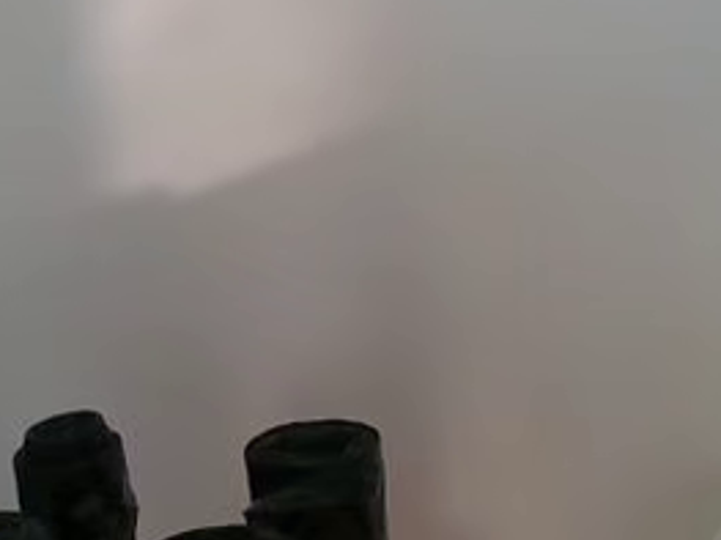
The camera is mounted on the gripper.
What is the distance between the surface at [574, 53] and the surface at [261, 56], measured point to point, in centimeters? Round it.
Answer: ~14 cm
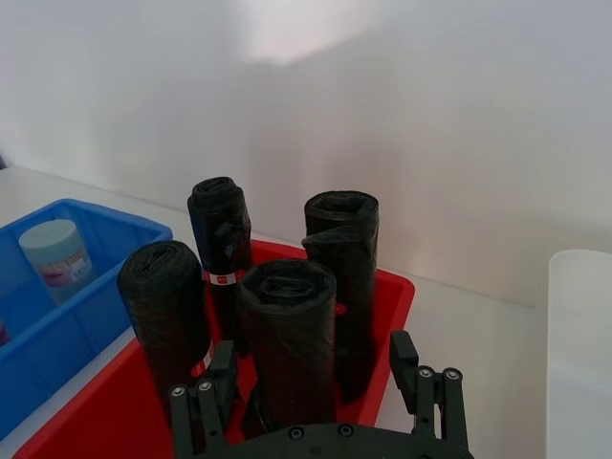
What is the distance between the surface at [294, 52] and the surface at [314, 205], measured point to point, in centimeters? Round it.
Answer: ~19 cm
